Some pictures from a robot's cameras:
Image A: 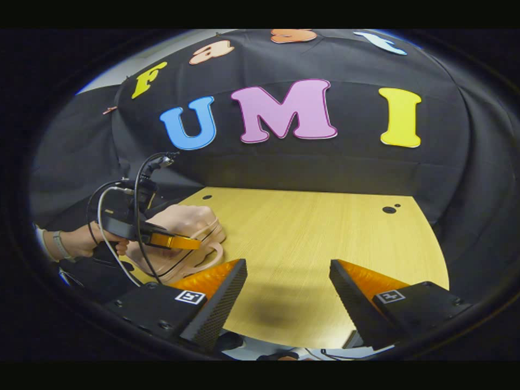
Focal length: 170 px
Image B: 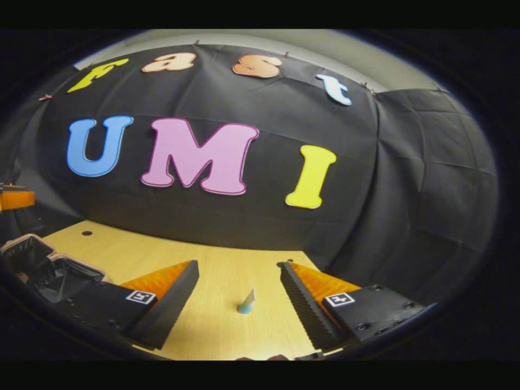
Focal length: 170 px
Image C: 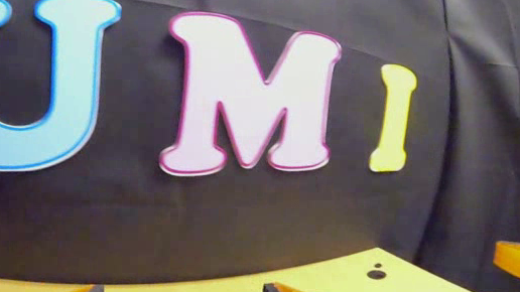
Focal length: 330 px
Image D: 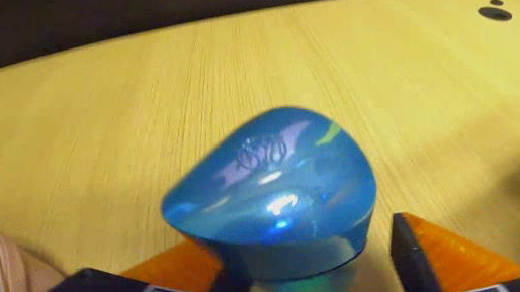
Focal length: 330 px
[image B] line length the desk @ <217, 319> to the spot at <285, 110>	0.778 m
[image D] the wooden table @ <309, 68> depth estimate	0.332 m
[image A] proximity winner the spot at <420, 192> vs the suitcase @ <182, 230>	The suitcase @ <182, 230>
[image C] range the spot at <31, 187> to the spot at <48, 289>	0.288 m
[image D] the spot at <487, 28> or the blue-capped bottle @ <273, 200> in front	The blue-capped bottle @ <273, 200>
